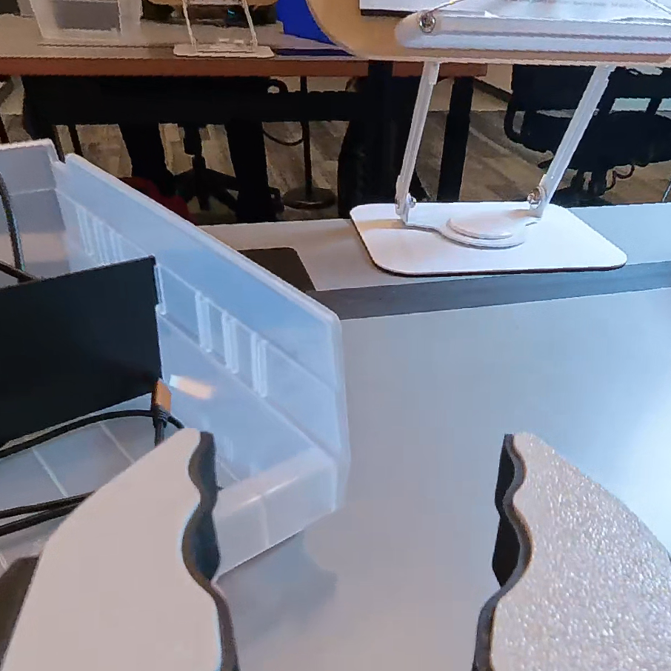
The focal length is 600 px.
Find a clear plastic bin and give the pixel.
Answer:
[264, 381]

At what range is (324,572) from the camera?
236 mm

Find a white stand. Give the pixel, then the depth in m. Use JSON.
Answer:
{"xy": [486, 235], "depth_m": 0.559}

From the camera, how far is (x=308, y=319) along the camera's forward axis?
0.724 ft

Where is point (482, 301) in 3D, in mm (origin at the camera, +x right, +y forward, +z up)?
(114, 468, 19)

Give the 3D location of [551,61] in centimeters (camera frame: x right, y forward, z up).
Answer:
(15.7, 48.0, 18.5)

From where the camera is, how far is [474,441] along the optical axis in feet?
1.040

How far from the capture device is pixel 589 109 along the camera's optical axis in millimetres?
544

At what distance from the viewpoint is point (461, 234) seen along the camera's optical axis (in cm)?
56.5

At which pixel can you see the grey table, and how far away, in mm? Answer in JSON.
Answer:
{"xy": [610, 458], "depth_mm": 307}

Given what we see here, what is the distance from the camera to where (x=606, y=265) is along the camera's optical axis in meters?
0.525

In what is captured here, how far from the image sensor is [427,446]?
1.025ft

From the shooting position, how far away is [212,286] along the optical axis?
0.897 feet
